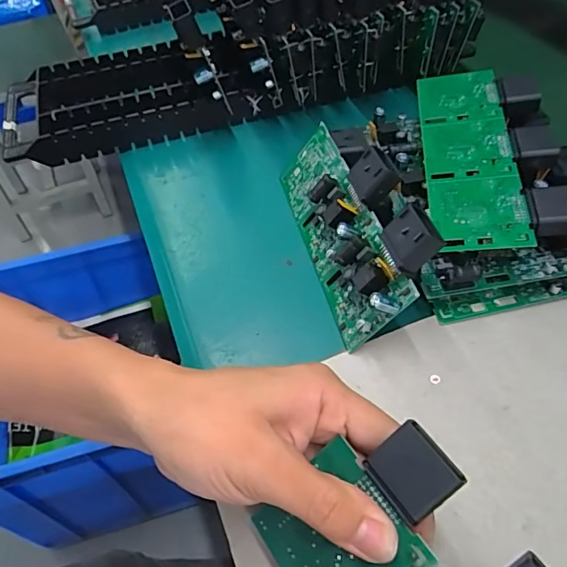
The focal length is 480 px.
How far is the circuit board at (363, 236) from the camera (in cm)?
33.7
